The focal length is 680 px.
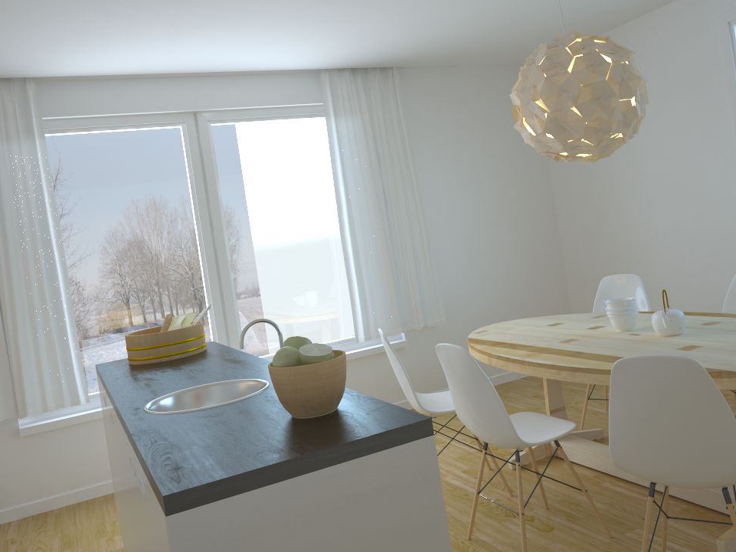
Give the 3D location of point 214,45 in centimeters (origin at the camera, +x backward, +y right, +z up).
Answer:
(-411, -95, 142)

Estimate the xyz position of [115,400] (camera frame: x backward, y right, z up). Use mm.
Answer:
(-2430, -888, -434)

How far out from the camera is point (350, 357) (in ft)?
16.9

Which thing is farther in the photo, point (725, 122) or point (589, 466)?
point (725, 122)

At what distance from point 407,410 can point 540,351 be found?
1719 mm

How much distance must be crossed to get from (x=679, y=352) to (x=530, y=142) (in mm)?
1210

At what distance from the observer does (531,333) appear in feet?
12.3

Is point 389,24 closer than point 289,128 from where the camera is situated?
Yes

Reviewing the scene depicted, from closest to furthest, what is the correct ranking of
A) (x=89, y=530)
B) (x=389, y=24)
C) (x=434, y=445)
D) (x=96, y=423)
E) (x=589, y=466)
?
(x=434, y=445)
(x=589, y=466)
(x=89, y=530)
(x=389, y=24)
(x=96, y=423)

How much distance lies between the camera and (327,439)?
1.54 meters

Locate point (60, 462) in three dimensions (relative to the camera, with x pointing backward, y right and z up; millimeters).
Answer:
(-4385, -1938, -1167)

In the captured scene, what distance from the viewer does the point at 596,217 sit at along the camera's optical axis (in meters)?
5.63

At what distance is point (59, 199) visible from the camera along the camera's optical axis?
4467 millimetres

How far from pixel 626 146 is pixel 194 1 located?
345 centimetres

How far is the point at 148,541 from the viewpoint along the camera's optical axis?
5.97ft

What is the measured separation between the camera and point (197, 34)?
3.86m

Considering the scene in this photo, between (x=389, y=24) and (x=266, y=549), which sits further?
(x=389, y=24)

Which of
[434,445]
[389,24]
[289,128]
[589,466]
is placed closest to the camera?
[434,445]

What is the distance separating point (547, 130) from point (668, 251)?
246 centimetres

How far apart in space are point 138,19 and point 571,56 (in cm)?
222

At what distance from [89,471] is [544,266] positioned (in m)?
3.91

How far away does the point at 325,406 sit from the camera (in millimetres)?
1741

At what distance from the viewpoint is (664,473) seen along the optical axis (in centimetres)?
219
